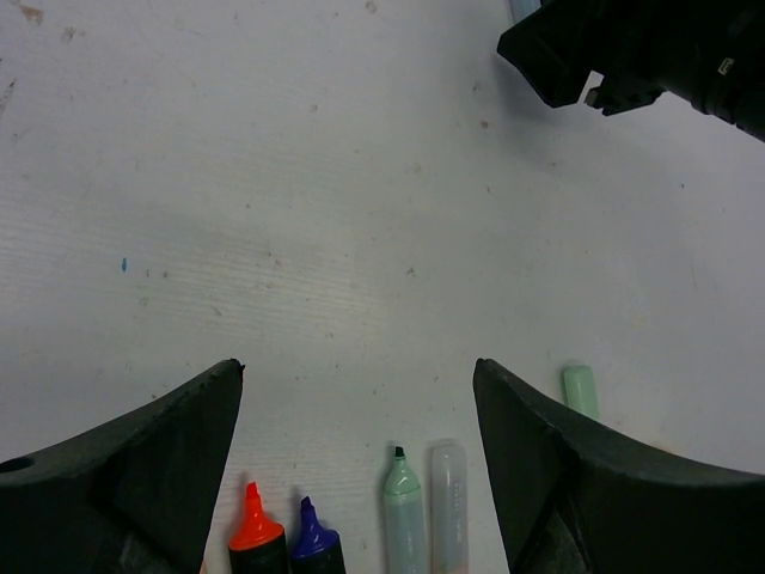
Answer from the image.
fingertips to the purple cap at (317, 538) under 7.6 cm? (yes/no) Answer: no
Say whether the orange cap at (258, 529) is less than 7 cm from the pincer tips. (yes/no) Answer: no
